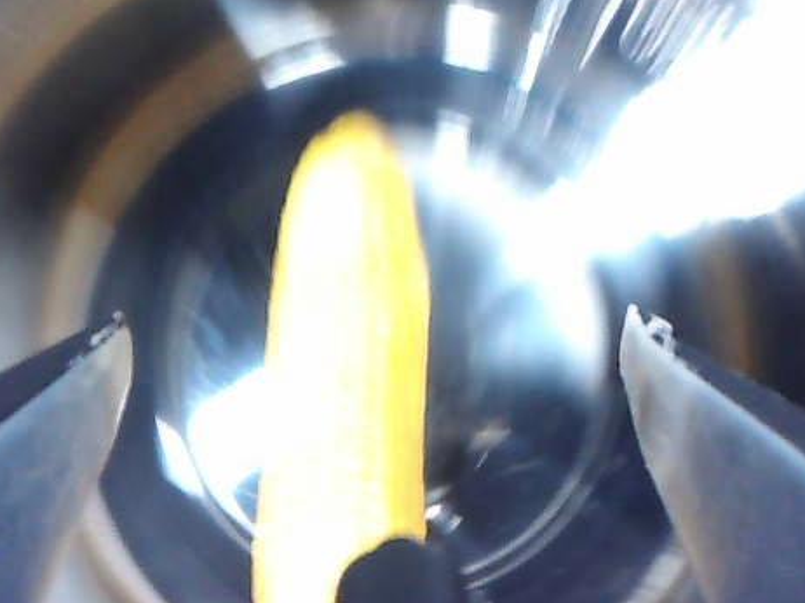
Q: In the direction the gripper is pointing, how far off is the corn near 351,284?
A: about 5.0cm
